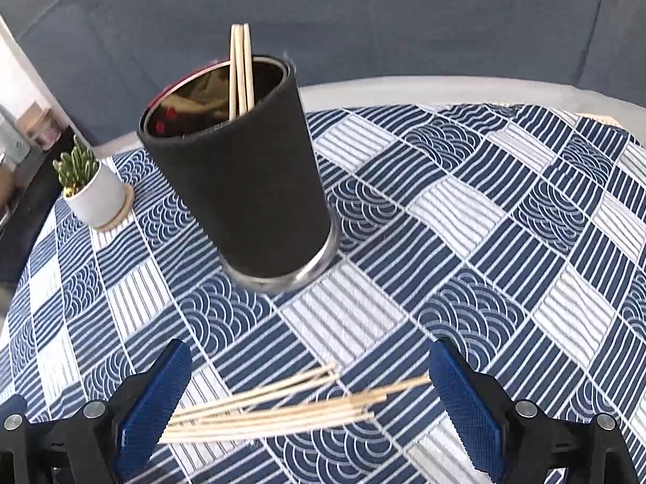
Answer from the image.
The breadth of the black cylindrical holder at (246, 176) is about 9.3 centimetres.
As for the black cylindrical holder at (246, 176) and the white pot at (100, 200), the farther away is the white pot.
